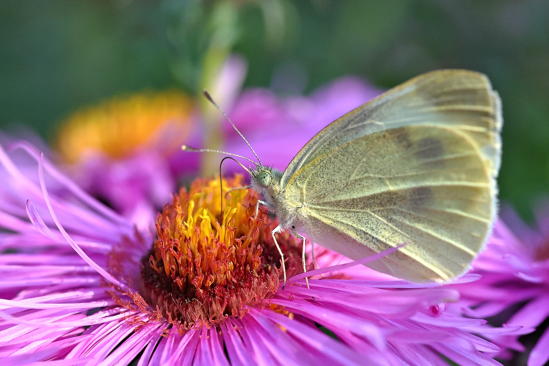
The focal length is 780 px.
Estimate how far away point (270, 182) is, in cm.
8.2
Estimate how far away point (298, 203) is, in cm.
8.1
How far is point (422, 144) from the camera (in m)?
0.080
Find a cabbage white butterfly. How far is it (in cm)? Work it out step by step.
Location: (398, 177)
Edges: (272, 232), (499, 140)
Size in the image = √((499 − 272)² + (232 − 140)²) = 245 px
Actual size ≈ 2.5 cm
Distance = focal length × actual size / size in the image = 780 × 2.5 / 245 = 8.0 cm
